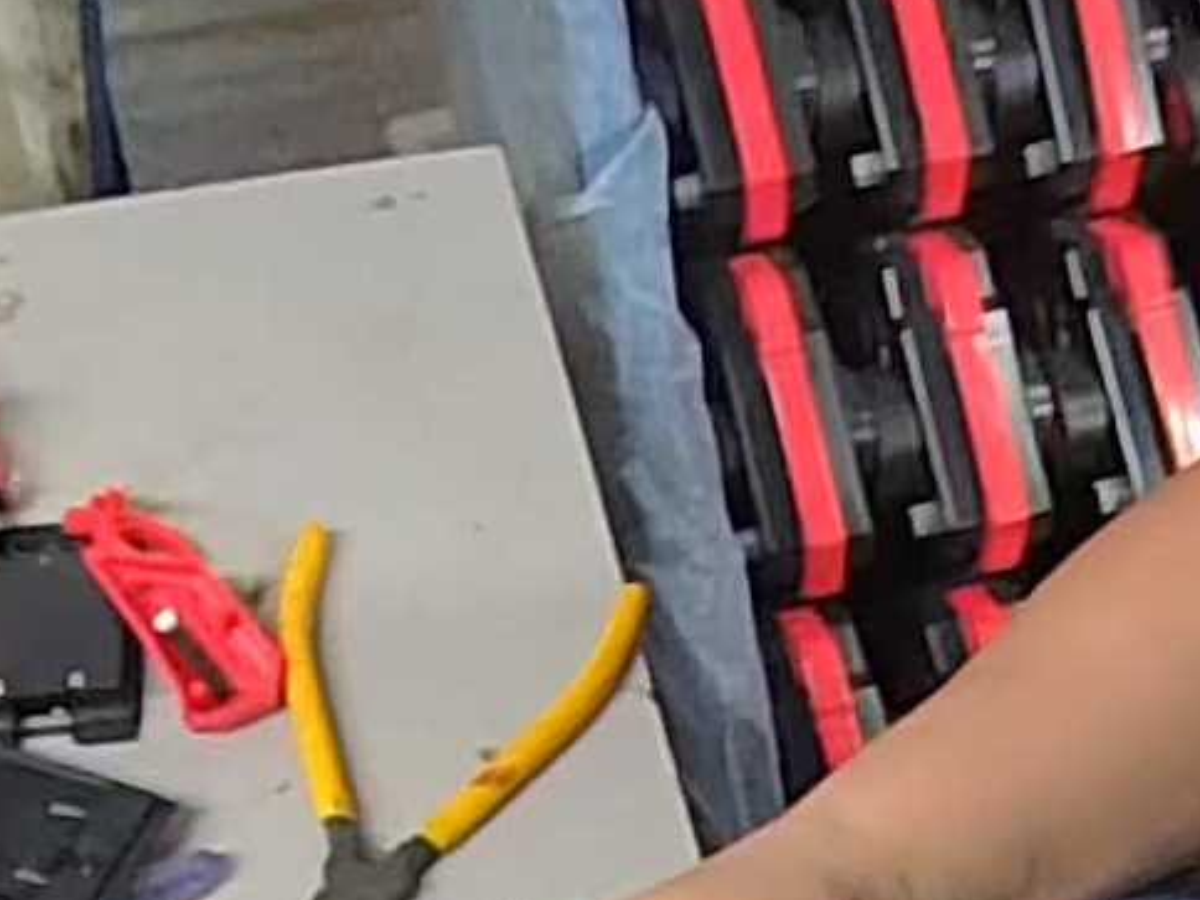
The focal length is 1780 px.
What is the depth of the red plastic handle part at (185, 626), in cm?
52.9
